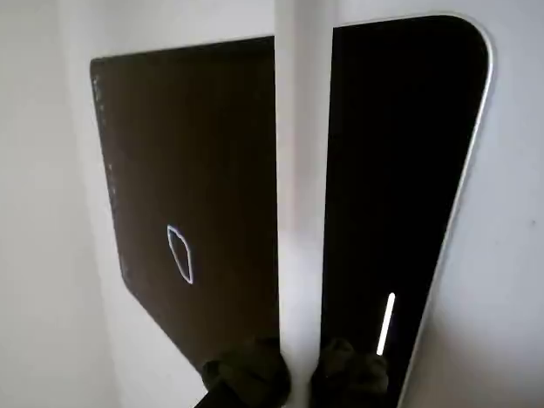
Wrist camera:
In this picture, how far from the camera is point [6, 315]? 0.346m
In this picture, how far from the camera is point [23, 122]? 0.320m
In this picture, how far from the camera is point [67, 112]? 0.340m
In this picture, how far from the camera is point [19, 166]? 0.322m
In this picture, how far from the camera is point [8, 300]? 0.344m
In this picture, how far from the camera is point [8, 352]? 0.354m
